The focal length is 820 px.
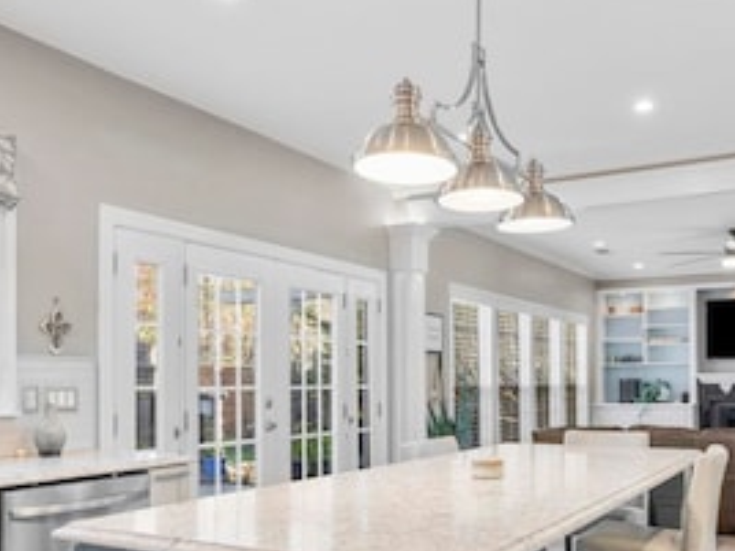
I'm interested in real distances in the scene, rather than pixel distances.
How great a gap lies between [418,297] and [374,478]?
353cm

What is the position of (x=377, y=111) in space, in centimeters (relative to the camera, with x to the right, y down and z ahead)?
(8, -87, 458)

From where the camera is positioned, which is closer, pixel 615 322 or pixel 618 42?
pixel 618 42

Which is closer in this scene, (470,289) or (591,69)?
(591,69)

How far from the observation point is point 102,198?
406 centimetres

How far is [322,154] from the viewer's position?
541 cm

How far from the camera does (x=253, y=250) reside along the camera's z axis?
4.88 m

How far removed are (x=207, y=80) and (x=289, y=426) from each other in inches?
80.7

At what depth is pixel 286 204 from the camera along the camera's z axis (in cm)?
521

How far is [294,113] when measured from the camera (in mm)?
4679

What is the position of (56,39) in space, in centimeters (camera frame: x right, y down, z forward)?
(-132, -99, 385)

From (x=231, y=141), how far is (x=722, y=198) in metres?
3.52

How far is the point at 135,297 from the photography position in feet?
13.7

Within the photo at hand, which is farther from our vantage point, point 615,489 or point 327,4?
point 327,4

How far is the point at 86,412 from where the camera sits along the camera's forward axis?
3.88 metres

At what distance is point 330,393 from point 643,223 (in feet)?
11.0

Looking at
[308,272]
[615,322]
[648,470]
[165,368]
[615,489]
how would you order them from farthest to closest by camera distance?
[615,322] → [308,272] → [165,368] → [648,470] → [615,489]

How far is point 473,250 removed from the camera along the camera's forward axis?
7303 mm

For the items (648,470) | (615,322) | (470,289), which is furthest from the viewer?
(615,322)

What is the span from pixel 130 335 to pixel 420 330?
2.41 metres

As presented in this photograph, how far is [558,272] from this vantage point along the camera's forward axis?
9.48 metres

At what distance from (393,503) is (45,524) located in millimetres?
1627

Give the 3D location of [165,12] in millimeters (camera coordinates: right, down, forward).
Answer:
(-789, -1041, 3559)
